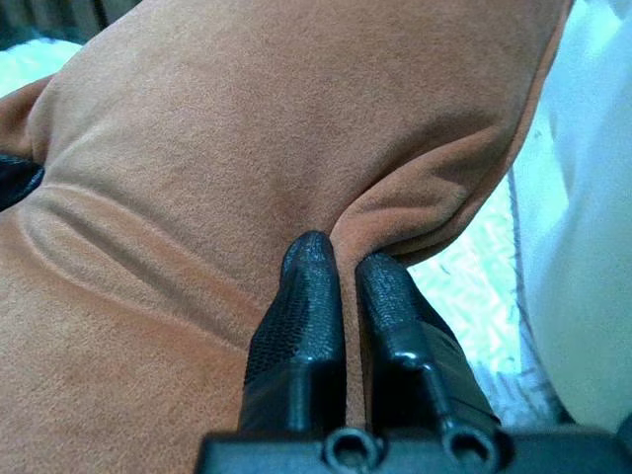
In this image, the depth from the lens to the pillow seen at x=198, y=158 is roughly 10.8 cm.
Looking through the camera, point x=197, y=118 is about 11.2 cm away.
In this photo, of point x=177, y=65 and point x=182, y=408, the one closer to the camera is point x=182, y=408.
